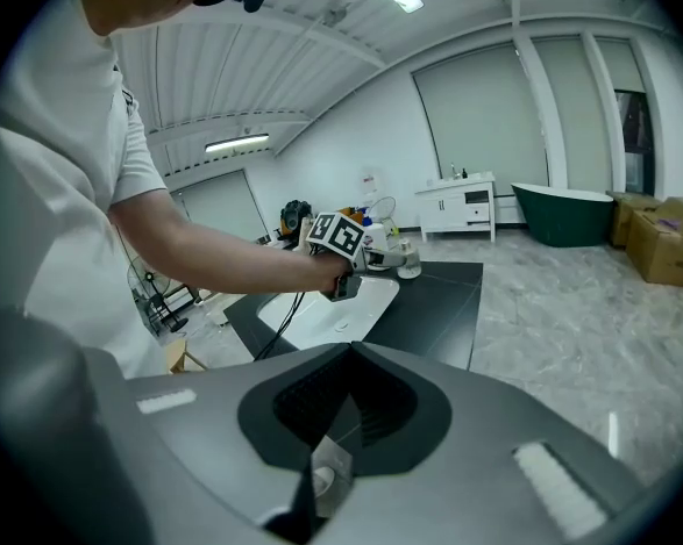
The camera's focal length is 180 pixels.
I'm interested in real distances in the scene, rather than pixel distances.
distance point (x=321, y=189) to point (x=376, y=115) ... 2.02m
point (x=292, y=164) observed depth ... 4.06m
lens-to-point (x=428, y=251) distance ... 2.09m
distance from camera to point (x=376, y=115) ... 2.25m
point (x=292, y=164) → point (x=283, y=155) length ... 0.47m
